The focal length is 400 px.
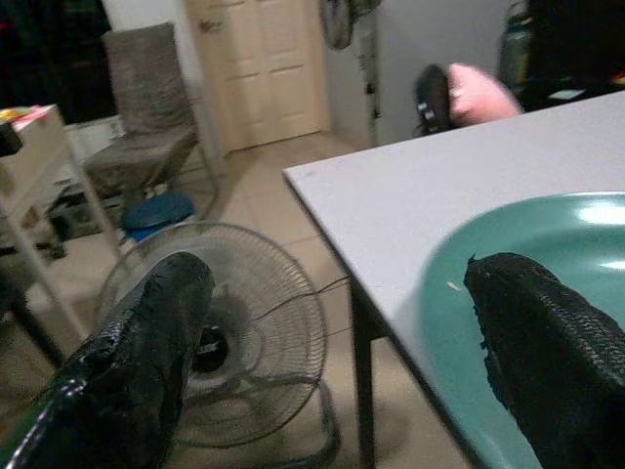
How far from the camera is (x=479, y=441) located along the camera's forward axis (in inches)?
5.54

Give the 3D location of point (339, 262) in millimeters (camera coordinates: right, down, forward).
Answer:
(20, 22, 294)

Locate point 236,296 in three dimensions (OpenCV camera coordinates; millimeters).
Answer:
(-138, 118, 728)

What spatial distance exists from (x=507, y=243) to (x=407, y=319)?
0.243 ft

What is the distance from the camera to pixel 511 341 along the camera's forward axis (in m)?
0.079

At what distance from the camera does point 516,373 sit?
0.255 ft

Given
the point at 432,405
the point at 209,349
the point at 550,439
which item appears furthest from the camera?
the point at 209,349

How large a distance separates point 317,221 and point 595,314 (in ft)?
0.895

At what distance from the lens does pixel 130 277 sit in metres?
0.715

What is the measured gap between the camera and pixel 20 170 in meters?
0.815

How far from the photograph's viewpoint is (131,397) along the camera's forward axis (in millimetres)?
62

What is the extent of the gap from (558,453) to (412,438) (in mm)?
841

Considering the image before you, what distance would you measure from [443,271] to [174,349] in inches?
6.71

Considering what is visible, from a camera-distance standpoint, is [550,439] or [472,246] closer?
[550,439]

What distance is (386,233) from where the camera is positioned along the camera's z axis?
0.302m

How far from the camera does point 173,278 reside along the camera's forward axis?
3.27 inches

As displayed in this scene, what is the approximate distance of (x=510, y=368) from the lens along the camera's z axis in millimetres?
80

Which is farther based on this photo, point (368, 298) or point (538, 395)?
point (368, 298)

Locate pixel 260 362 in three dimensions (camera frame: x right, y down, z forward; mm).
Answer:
(-96, 241, 729)

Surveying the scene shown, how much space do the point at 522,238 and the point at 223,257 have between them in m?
0.581

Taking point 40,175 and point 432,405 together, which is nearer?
point 432,405

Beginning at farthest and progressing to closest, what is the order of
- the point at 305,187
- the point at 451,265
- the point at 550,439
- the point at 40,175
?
the point at 40,175 → the point at 305,187 → the point at 451,265 → the point at 550,439

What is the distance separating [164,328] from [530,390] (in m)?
0.069
